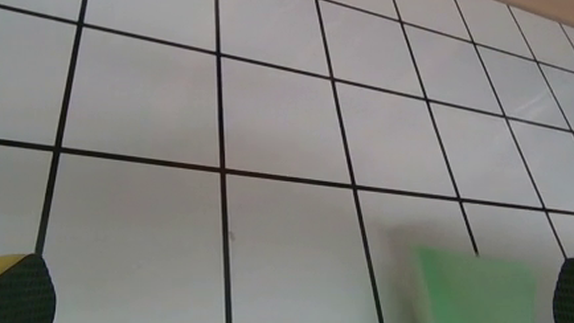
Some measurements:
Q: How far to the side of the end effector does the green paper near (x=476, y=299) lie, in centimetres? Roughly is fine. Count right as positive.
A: 12
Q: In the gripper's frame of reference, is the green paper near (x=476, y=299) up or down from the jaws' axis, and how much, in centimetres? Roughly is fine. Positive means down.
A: 22
